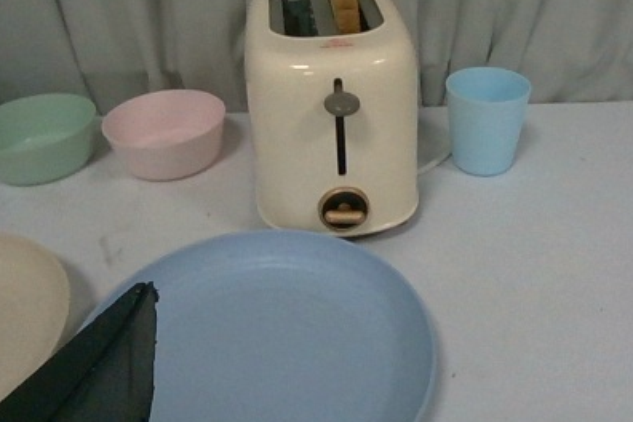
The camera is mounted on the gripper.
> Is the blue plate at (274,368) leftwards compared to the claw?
yes
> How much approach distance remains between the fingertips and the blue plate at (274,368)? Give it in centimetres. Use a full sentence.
The approach depth from the fingertips to the blue plate at (274,368) is about 20.1 centimeters.
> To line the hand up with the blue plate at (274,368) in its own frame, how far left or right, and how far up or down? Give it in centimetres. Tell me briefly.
Move 5.0 centimeters left and 25.5 centimeters down.
